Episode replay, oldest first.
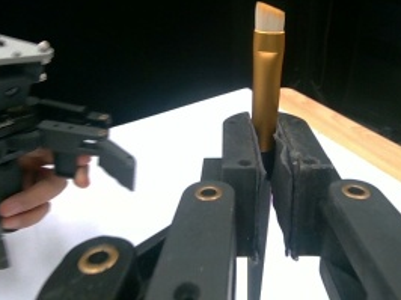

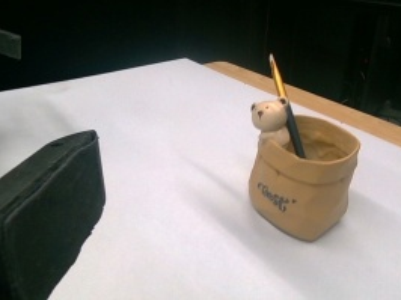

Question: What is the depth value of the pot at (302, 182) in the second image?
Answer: 23.9 centimeters

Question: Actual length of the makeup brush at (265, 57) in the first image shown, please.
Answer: 4.5 centimeters

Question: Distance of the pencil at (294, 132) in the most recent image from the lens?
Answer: 27.7 centimeters

